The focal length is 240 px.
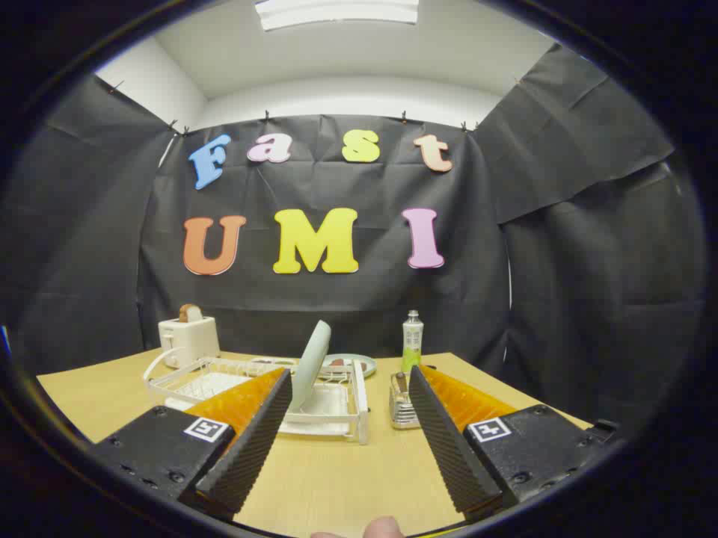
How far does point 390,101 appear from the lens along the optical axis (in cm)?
115.2

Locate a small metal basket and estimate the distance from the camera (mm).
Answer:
(402, 410), 340 mm

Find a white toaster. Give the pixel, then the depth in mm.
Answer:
[191, 340], 545 mm

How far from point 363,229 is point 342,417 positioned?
84.0cm

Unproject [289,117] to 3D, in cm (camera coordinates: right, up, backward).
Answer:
(-37.1, 95.9, -102.6)

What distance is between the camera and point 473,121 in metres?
1.173

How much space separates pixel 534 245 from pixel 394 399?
916mm

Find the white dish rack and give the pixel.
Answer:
(357,406)

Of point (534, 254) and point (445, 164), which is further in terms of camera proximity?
point (445, 164)

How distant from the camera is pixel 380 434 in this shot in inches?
12.11

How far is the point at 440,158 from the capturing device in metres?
1.064

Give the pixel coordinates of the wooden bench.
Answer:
(332, 479)

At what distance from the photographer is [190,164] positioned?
933 millimetres

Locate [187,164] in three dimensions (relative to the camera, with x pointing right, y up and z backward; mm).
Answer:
(-925, 667, -930)

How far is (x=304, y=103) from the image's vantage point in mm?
1099

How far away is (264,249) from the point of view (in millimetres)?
942

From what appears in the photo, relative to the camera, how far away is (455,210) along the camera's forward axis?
3.382 ft

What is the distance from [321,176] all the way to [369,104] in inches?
28.88

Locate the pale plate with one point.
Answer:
(311,362)

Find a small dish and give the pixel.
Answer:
[346, 360]

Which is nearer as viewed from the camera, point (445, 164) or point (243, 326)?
point (243, 326)

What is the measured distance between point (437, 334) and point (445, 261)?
14.39 inches

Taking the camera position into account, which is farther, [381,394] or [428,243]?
[428,243]
